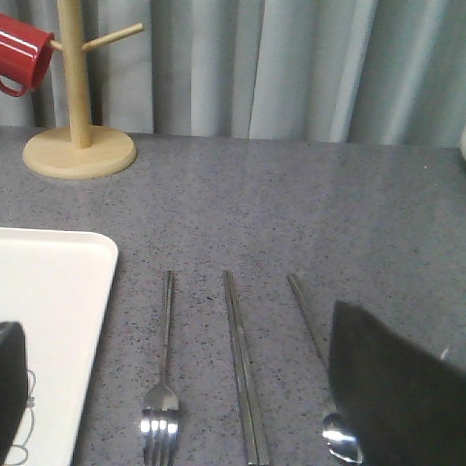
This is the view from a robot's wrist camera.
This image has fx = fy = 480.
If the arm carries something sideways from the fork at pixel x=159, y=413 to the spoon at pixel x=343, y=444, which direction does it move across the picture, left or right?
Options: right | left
right
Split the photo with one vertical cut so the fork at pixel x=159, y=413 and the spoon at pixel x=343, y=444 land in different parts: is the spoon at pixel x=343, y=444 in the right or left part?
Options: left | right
right
